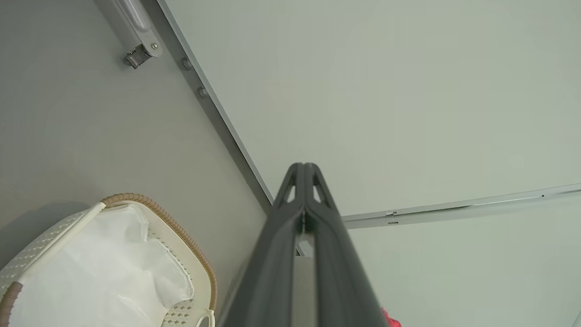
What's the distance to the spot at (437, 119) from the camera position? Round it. I'd say 69 cm.
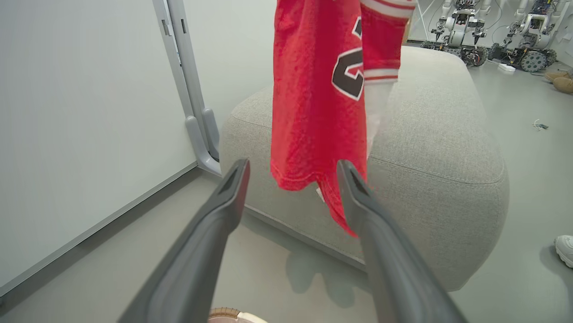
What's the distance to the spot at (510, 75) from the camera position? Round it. I'd say 217 cm.
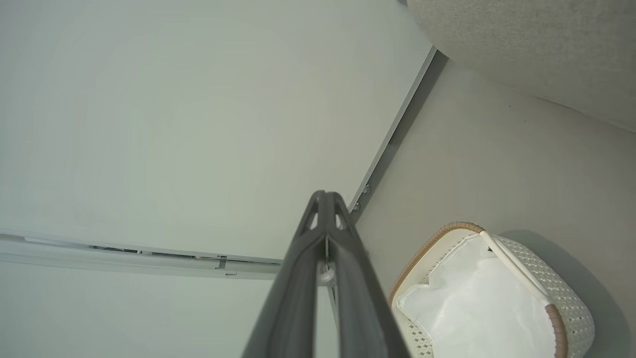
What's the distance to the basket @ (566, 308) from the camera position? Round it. I'd say 27 cm.
